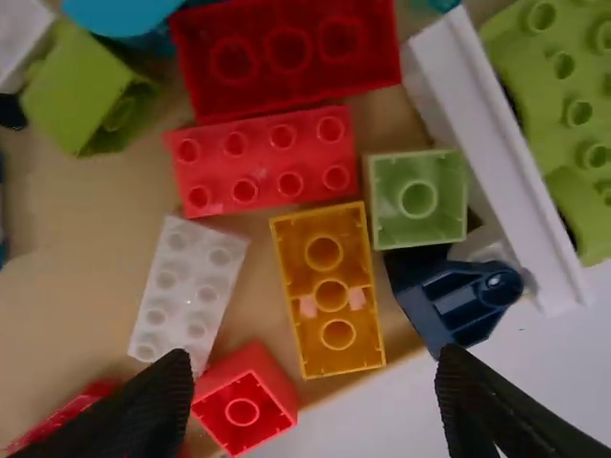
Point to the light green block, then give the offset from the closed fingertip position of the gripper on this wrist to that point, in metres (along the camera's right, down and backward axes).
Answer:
(417,200), offset (0.035, -0.045, -0.033)

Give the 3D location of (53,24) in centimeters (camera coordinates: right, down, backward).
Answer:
(-8.2, -6.6, -11.7)

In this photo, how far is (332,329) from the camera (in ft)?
0.459

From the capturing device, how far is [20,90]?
12.8 cm

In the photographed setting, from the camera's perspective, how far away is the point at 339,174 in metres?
0.134

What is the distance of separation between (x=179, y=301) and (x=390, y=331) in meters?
0.089

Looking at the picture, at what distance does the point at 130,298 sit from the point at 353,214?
4.02 inches

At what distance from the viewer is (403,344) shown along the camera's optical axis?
0.160 m

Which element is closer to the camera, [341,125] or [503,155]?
[503,155]

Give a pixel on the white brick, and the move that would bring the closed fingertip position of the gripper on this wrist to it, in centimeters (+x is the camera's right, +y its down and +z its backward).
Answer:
(186, 291), offset (-5.0, -1.2, -4.9)

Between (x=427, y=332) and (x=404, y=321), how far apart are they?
0.032 metres

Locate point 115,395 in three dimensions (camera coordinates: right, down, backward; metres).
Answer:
(-0.036, 0.030, -0.068)

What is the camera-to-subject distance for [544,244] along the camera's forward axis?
111 millimetres

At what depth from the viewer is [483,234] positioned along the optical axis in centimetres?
12.5

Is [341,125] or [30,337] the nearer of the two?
[341,125]

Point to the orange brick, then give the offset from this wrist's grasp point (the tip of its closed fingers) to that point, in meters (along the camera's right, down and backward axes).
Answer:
(331, 295), offset (0.006, -0.012, -0.041)

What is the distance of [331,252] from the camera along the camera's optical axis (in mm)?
132

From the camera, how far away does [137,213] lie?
0.147 m

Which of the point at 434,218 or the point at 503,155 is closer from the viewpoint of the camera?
the point at 503,155

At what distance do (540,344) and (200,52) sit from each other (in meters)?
0.184
